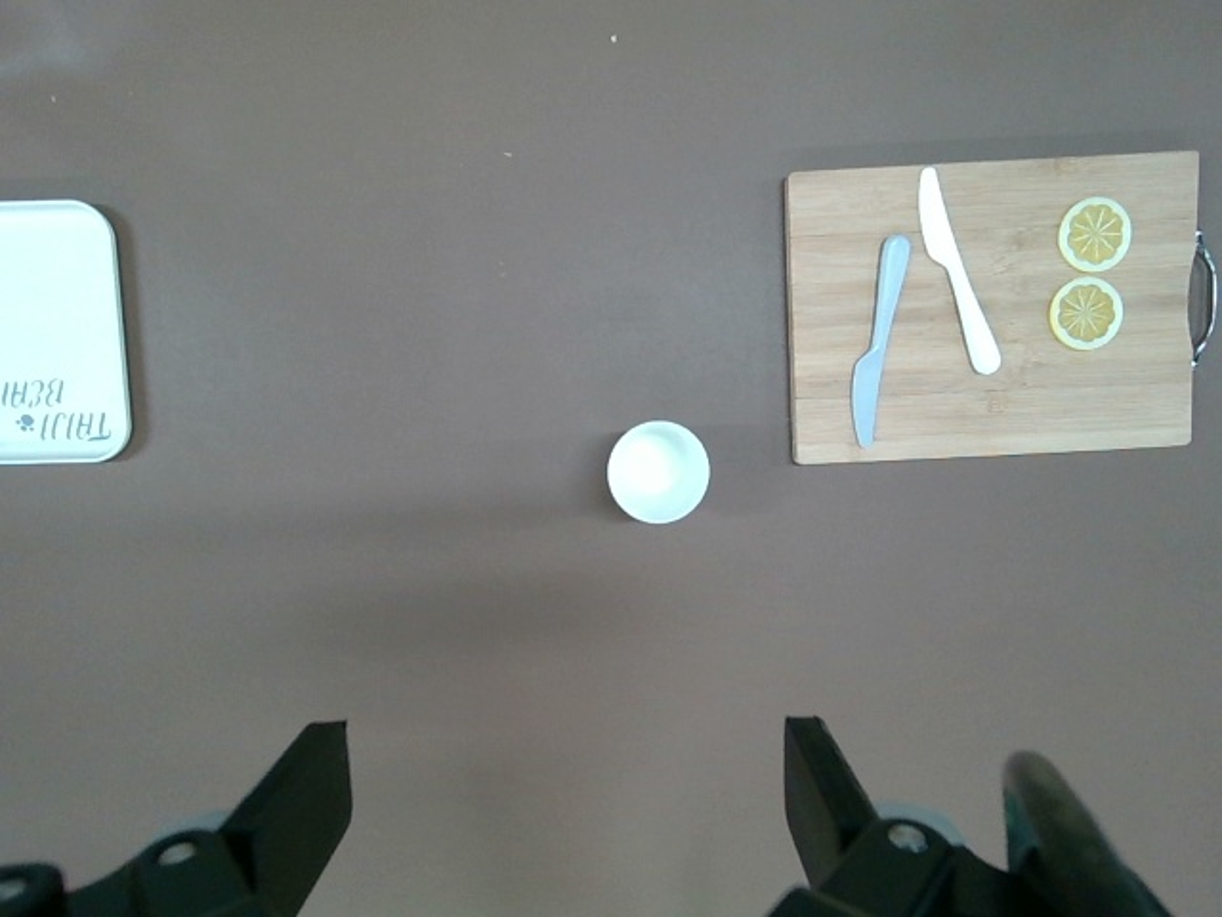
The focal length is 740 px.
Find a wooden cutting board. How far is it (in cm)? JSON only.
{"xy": [1117, 396], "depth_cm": 61.5}
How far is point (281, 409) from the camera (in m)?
0.638
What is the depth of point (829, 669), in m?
0.650
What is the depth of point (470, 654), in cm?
65.4
